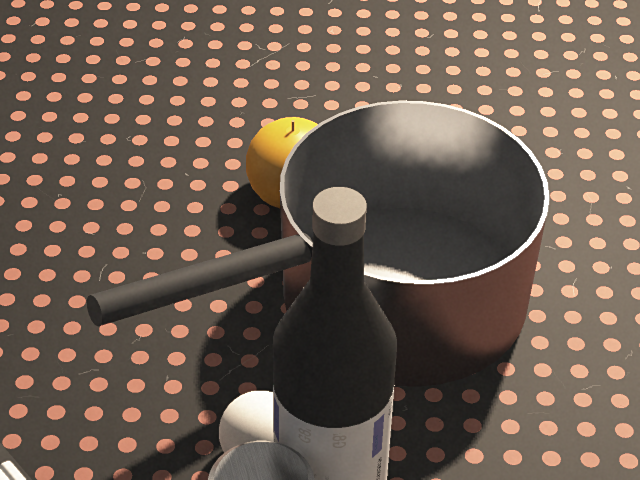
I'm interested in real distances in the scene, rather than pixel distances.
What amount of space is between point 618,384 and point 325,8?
0.52m

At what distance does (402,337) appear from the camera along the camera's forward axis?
111.9 cm

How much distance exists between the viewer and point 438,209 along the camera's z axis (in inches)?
50.64

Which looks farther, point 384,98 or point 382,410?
point 384,98

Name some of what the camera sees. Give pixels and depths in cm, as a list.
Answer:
- pot (418, 227): 127.6 cm

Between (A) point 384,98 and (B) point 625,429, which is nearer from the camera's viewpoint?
(B) point 625,429

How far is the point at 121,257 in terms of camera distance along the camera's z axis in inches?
49.25

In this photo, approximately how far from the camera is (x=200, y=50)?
144.6 centimetres

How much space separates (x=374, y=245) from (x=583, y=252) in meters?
0.17

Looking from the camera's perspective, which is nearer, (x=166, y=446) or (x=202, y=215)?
(x=166, y=446)

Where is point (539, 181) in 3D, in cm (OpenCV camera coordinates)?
(16.5, -4.4, 116.3)

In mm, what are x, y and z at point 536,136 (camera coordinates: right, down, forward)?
(192, -92, 1366)

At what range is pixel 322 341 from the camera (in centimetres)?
90.5

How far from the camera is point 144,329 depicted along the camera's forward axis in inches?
47.08

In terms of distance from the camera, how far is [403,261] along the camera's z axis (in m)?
1.25

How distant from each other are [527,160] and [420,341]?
0.17 meters

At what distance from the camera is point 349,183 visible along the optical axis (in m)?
1.26

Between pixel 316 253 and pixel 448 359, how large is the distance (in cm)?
29.4
